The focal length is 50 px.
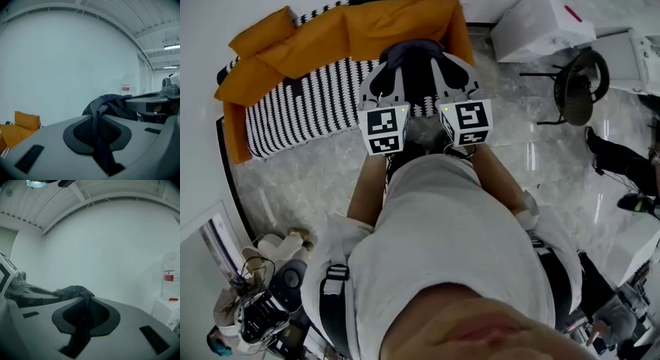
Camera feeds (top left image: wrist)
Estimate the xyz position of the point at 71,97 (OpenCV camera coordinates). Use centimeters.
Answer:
(-22.7, 8.7, 62.5)

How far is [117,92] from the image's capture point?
0.93 m

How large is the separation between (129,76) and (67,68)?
36.09 inches

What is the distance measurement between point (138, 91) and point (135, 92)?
109.7 centimetres

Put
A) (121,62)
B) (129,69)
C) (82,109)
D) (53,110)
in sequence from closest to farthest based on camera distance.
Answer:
(53,110) < (82,109) < (121,62) < (129,69)

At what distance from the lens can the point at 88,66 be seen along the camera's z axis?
68.2 centimetres

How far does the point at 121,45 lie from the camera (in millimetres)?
940

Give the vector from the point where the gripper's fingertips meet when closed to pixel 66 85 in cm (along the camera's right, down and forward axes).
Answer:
(-28.5, -10.4, 48.6)

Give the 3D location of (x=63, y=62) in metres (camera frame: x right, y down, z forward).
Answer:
(-0.319, -0.320, 0.558)

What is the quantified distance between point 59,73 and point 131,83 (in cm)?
100.3

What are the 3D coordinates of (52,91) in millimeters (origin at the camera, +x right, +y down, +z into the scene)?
(-422, 20, 539)

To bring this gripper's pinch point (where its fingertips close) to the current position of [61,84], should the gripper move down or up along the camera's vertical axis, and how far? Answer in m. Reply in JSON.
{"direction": "up", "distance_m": 0.110}

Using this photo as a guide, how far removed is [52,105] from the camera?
0.54 meters

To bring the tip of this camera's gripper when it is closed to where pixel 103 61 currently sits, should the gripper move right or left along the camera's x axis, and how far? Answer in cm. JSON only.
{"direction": "right", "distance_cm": 19.0}

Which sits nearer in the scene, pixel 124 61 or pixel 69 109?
pixel 69 109

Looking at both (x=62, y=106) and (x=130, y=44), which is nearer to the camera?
(x=62, y=106)

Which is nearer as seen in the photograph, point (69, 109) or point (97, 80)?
point (69, 109)

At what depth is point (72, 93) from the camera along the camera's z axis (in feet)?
2.07

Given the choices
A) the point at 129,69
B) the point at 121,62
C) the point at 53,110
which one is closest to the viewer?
the point at 53,110

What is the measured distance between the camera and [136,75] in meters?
1.26

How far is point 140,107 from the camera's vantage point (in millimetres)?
78

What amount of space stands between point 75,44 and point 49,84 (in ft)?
2.00

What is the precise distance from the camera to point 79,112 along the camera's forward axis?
2.219 ft

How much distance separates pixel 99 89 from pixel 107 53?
2.208 ft

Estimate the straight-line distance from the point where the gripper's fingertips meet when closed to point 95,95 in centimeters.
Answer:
64.4

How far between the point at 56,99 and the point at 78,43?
0.78 meters

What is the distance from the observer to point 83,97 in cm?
68.5
